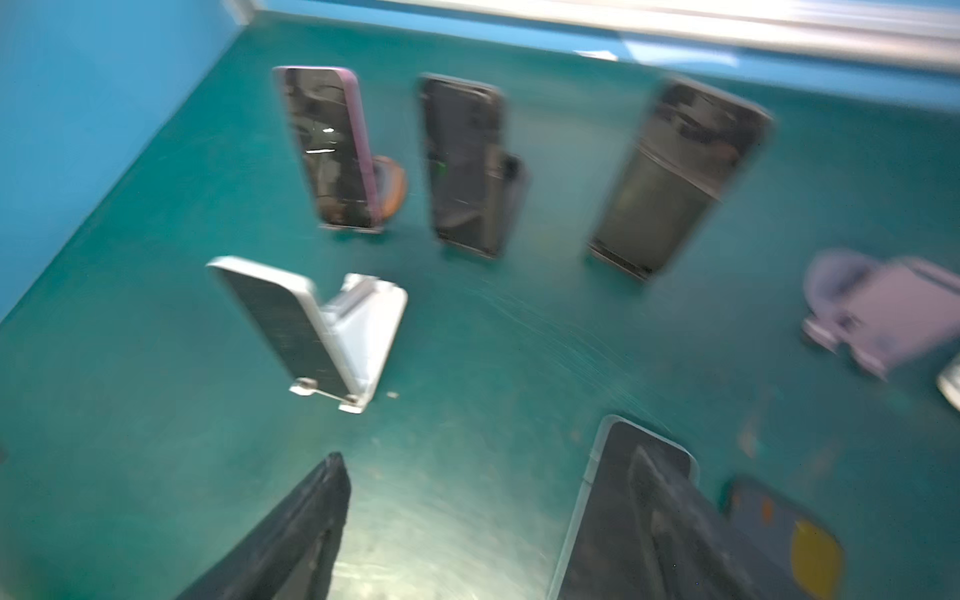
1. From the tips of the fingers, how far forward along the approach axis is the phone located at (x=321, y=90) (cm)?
The phone located at (x=321, y=90): 27.0 centimetres.
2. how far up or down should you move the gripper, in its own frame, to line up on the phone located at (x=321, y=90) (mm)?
Shift 102 millimetres up.
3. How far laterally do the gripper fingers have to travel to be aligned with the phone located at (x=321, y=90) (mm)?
Roughly 138 millimetres left.
